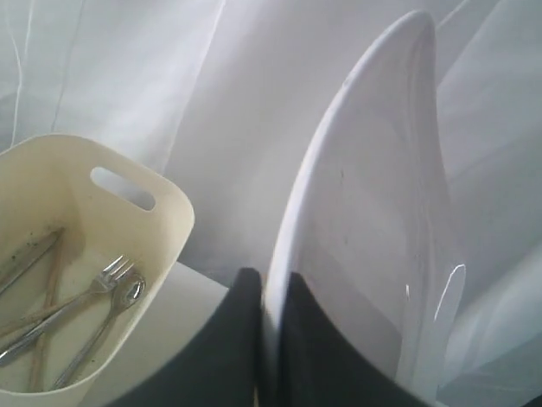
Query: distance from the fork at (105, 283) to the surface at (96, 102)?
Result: 23.8 centimetres
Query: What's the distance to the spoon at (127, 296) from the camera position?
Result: 51.0 centimetres
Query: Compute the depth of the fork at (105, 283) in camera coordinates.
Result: 51.0 centimetres
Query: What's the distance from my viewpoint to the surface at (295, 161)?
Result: 54.1 centimetres
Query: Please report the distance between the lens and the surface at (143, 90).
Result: 53.8 centimetres
